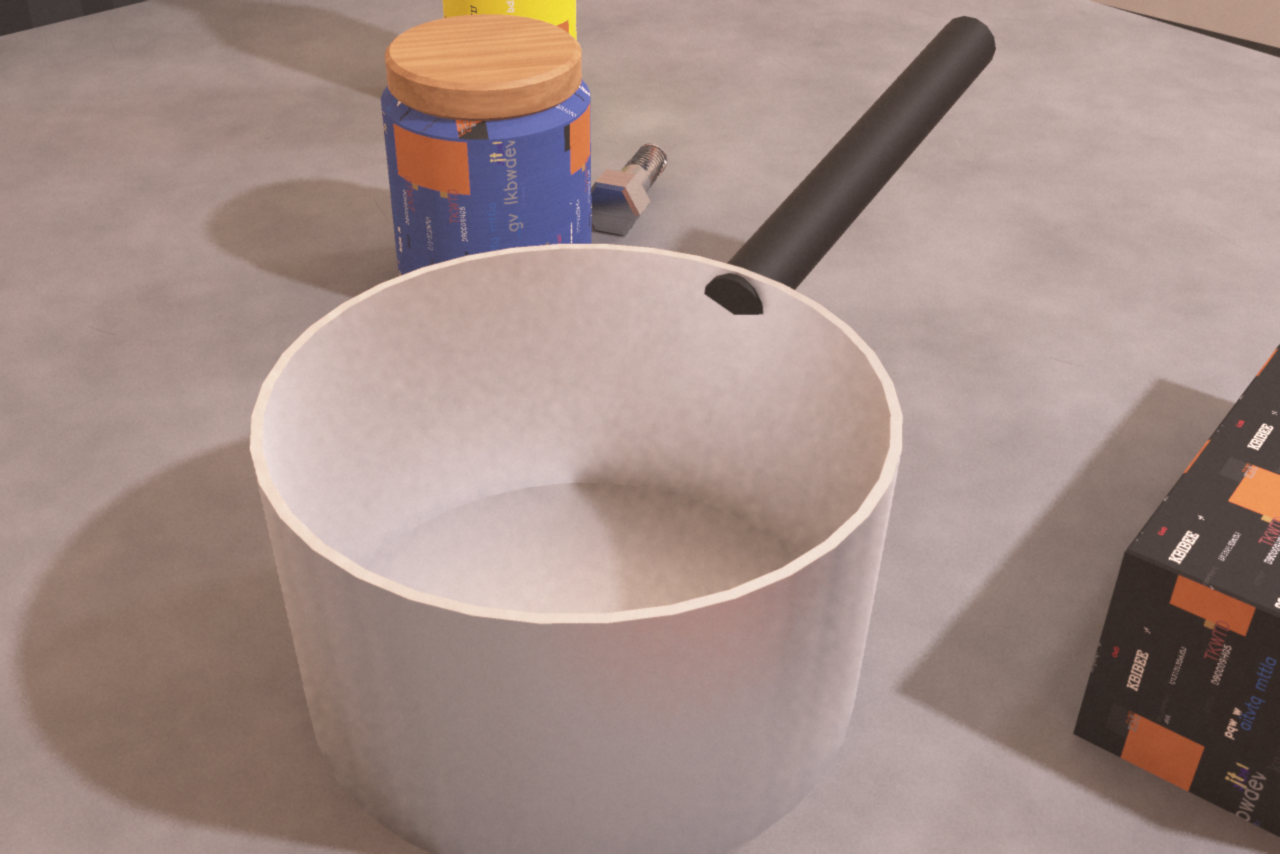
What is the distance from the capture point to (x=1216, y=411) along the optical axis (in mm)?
537

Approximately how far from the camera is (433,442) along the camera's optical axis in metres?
0.459

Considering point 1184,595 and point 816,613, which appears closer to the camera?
point 816,613

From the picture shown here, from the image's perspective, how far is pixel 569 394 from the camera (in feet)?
1.540

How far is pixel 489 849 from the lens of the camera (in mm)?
358

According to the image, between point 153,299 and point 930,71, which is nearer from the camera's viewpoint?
point 930,71

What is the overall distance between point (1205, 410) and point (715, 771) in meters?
0.289

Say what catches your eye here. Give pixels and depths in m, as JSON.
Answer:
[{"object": "jar", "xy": [486, 138], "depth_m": 0.527}]

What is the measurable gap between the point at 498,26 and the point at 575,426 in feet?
0.616

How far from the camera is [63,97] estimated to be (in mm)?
763

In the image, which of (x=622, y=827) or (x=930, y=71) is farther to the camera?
(x=930, y=71)

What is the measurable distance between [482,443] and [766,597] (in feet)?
0.580

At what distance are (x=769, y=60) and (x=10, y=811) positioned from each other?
0.594 meters

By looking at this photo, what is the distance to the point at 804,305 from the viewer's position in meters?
0.414

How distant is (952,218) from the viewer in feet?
2.172

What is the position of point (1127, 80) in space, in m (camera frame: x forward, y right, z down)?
(0.800, 0.277, -0.197)

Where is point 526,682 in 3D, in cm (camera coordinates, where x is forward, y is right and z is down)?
(31.7, -2.5, 5.7)

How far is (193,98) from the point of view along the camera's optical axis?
76.4cm
